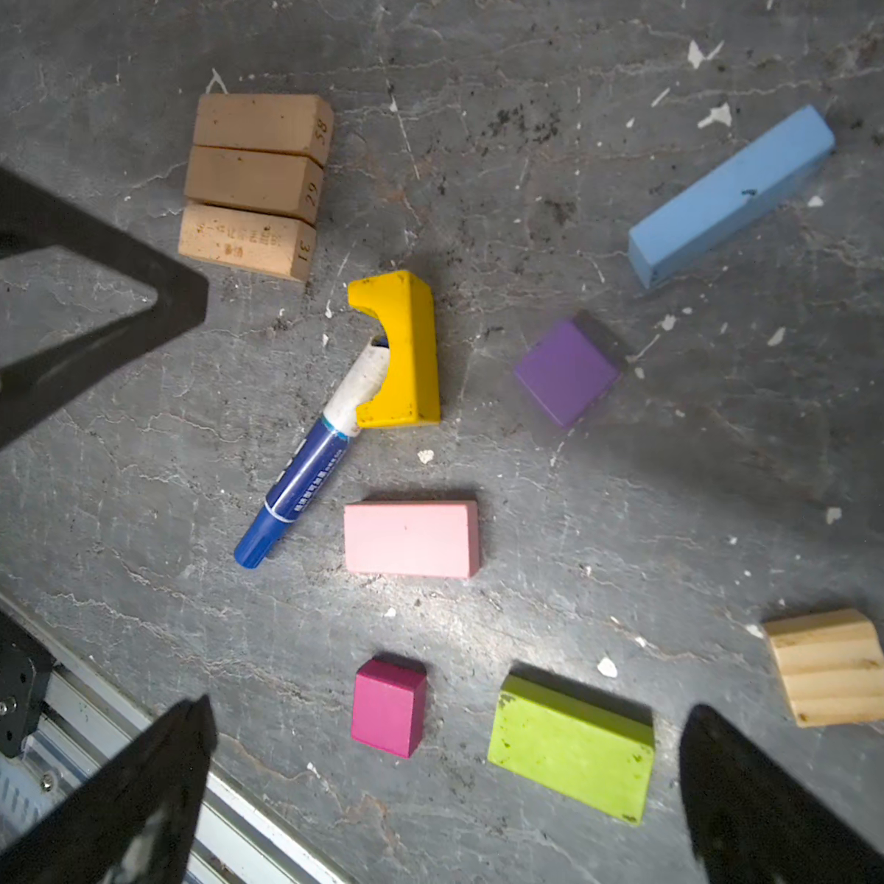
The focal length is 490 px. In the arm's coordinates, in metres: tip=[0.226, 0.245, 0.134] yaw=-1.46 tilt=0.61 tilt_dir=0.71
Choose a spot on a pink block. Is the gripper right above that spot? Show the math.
Pink block: pixel (418, 538)
Spot straight below the gripper: (546, 576)
Error right in the picture ≈ -0.053 m
Error up in the picture ≈ 0.014 m
Picture right, in the arm's axes = (cos(yaw), sin(yaw)) = (cos(-1.46), sin(-1.46)) = (0.111, -0.994)
Picture up, in the arm's axes = (-sin(yaw), cos(yaw)) = (0.994, 0.111)
Move = error right · picture right + error up · picture up = -0.053 · (0.111, -0.994) + 0.014 · (0.994, 0.111) = (0.008, 0.054) m
Goal = tip + move = (0.226, 0.245) + (0.008, 0.054) = (0.234, 0.299) m
Distance to move = √(0.008² + 0.054²) = 0.055 m
Lined up (within 0.02 m)? 0.055 ≥ 0.02, so no
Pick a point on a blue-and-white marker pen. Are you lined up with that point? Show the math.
Blue-and-white marker pen: pixel (330, 437)
Spot straight below the gripper: (546, 576)
Error right in the picture ≈ -0.094 m
Error up in the picture ≈ 0.056 m
Picture right, in the arm's axes = (cos(yaw), sin(yaw)) = (cos(-1.46), sin(-1.46)) = (0.111, -0.994)
Picture up, in the arm's axes = (-sin(yaw), cos(yaw)) = (0.994, 0.111)
Move = error right · picture right + error up · picture up = -0.094 · (0.111, -0.994) + 0.056 · (0.994, 0.111) = (0.045, 0.100) m
Goal = tip + move = (0.226, 0.245) + (0.045, 0.100) = (0.271, 0.345) m
Distance to move = √(0.045² + 0.100²) = 0.110 m
Lined up (within 0.02 m)? 0.110 ≥ 0.02, so no
